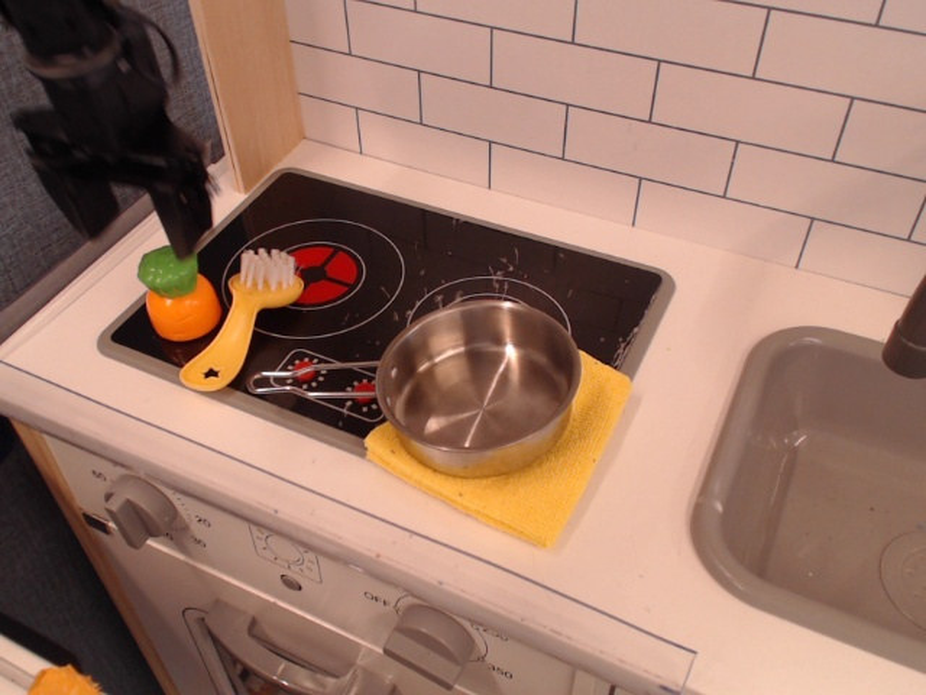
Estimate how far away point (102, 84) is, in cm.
38.1
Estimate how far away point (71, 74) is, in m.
0.366
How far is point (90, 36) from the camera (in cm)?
36.5
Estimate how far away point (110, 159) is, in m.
0.427
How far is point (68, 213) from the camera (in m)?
0.446
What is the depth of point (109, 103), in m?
0.388
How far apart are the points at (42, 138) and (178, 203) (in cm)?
8.2
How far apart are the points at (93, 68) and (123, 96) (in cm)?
2.7
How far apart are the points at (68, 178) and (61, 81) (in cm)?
7.6
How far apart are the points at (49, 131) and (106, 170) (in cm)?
3.0
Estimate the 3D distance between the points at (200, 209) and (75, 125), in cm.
7.0
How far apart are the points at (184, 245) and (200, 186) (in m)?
0.036
